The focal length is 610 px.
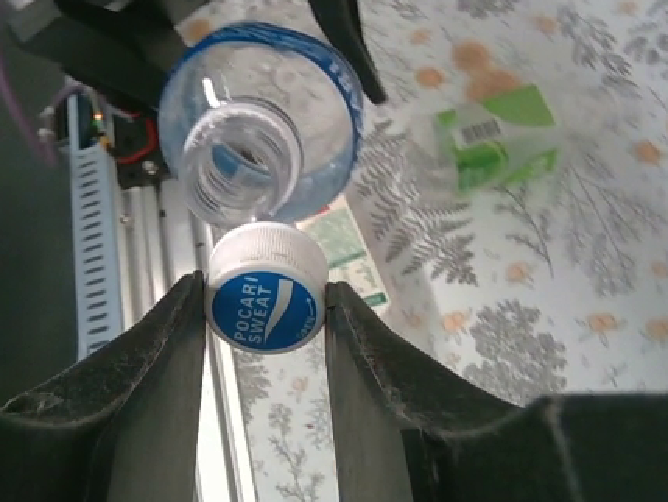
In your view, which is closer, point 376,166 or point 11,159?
point 376,166

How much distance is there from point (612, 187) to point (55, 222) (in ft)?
1.535

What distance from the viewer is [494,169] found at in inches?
17.39

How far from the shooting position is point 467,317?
1.483 ft

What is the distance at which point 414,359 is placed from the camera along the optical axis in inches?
3.88

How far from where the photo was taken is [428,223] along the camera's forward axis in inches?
18.92

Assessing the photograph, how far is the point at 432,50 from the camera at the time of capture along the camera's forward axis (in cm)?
53.4

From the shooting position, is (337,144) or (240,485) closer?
(337,144)

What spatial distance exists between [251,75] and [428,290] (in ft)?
1.036

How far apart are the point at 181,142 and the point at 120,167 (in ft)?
1.286

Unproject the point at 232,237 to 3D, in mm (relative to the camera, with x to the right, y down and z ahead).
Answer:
(-25, -3, 147)

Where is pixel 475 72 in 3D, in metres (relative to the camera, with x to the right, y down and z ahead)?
(0.118, -0.150, 0.519)

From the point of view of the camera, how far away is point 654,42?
500 mm

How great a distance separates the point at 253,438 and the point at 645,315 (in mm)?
283

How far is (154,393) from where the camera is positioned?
0.078 meters

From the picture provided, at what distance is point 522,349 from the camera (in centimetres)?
43.8

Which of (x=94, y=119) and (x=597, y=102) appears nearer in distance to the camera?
(x=597, y=102)

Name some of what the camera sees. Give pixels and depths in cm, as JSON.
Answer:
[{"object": "white bottle cap", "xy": [263, 293], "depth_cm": 13.8}, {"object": "green-labelled bottle", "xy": [497, 133], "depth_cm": 43.3}]
